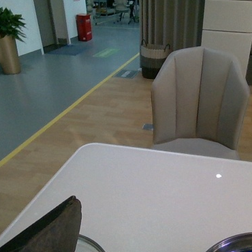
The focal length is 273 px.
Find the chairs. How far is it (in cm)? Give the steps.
Pixel: (198, 99)
Edges: (151, 95), (246, 106)
Apparent size = √((246 - 151)² + (106 - 95)²) = 96 px
True size ≈ 46.2 cm
Depth = focal length · true size / apparent size = 273 · 46.2 / 96 = 131.4 cm
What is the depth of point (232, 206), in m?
0.639
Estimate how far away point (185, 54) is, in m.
1.360
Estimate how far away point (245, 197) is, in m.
0.665
